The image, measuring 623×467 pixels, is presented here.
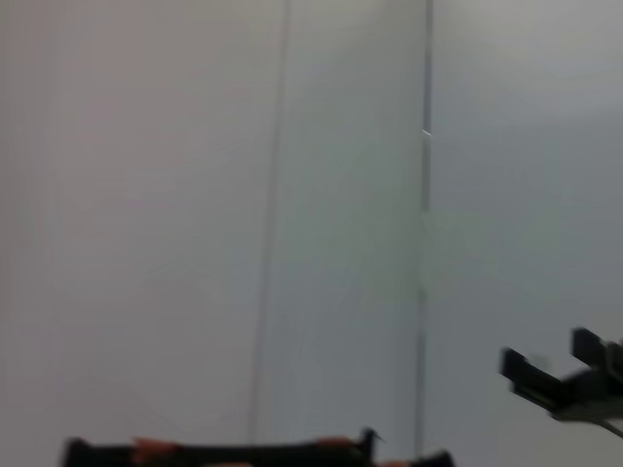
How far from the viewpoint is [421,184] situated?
100.9cm

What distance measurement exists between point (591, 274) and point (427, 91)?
0.408 m

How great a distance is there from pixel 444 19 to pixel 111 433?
85.9 cm

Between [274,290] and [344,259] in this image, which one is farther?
[344,259]

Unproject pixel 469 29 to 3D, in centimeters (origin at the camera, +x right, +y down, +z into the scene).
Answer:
(27.9, -35.1, 101.5)

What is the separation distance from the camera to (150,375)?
576mm

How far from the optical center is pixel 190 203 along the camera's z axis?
62.6 cm

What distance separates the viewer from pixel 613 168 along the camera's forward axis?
855 millimetres

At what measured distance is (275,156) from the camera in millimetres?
735

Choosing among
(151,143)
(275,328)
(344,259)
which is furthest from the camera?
(344,259)

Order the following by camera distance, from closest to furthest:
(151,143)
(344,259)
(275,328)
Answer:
(151,143) → (275,328) → (344,259)

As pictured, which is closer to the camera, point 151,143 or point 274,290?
point 151,143

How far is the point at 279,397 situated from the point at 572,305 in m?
0.455

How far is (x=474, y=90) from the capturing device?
996 millimetres

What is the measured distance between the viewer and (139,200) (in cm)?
57.7

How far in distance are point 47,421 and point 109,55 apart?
33.0cm

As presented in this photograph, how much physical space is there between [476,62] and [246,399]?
2.223 feet

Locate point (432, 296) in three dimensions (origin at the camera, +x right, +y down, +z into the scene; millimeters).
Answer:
(215, 101, 999)

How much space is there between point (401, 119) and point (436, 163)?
11.1cm

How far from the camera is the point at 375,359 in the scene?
87.1 centimetres

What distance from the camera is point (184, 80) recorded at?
24.59 inches

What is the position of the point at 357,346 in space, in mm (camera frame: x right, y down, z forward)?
(75, 157, 841)

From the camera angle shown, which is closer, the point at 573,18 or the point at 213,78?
the point at 213,78
